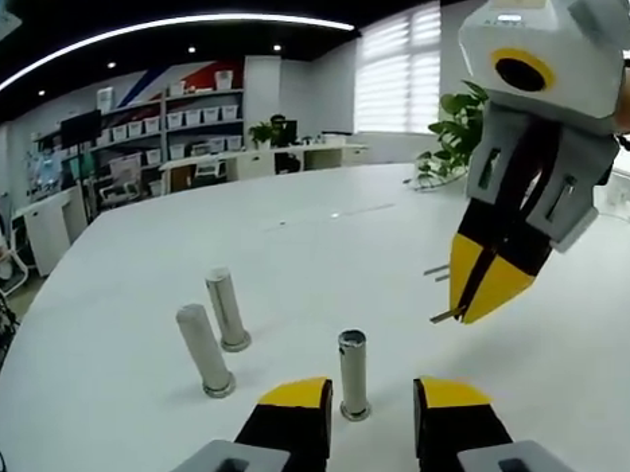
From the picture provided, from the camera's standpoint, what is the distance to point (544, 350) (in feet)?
0.538

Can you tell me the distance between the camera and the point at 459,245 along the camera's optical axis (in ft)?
0.465

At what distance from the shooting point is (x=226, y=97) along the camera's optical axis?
469.6 cm

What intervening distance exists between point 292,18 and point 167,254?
4269 mm

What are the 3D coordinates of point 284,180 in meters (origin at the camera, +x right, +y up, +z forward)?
(-0.107, 0.190, 0.966)

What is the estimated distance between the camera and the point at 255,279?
324 millimetres

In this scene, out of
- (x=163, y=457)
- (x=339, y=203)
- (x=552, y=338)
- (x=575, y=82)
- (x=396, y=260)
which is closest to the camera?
(x=575, y=82)

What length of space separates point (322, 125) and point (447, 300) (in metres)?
5.478

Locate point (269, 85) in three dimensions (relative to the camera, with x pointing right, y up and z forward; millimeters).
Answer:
(-987, 2933, 4968)

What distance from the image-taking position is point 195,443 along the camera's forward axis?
13.0 cm

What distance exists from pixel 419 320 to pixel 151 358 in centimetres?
24.2

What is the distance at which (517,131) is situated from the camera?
0.116 metres

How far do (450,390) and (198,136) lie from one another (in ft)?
17.826

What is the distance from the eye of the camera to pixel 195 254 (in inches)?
15.80

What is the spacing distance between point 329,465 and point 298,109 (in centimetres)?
593.9

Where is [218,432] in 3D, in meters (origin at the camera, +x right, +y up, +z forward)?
(-0.066, -0.119, 0.139)

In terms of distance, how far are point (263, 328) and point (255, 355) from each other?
3.4 centimetres

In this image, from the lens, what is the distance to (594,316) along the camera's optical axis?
0.181 meters

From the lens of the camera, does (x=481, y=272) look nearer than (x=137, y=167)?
Yes

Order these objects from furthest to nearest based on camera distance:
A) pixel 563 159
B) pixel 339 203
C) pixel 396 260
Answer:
pixel 339 203 → pixel 396 260 → pixel 563 159

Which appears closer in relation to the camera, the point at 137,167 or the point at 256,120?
the point at 137,167

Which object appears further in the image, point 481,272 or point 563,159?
point 481,272

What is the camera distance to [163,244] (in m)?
0.456
